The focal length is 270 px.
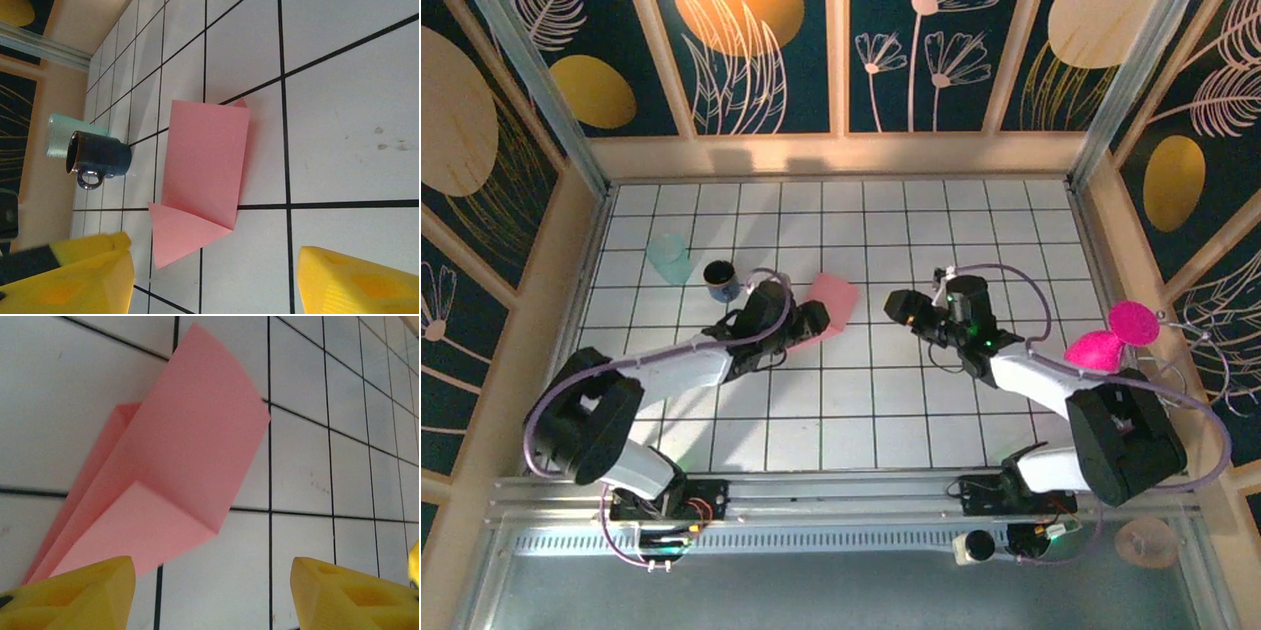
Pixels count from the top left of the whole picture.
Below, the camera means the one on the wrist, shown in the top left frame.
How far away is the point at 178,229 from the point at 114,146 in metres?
0.196

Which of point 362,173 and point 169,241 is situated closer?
point 362,173

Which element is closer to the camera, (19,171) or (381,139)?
(381,139)

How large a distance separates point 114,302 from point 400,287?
74mm

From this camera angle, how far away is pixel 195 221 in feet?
0.832

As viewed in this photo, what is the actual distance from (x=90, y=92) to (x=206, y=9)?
0.476 m

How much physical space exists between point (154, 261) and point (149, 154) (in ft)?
0.458

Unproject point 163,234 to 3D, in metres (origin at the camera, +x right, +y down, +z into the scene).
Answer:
(-0.047, 0.080, 0.279)

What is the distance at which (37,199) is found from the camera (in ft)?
2.177

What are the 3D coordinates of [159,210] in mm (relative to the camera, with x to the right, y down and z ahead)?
(-50, 53, 271)

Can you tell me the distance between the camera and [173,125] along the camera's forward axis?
27.1 cm

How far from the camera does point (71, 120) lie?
18.93 inches

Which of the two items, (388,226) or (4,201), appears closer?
(388,226)

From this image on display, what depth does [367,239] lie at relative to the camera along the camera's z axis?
0.151 meters

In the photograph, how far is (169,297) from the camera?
0.948 feet

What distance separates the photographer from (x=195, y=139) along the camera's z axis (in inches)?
10.07

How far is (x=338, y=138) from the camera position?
0.172 m
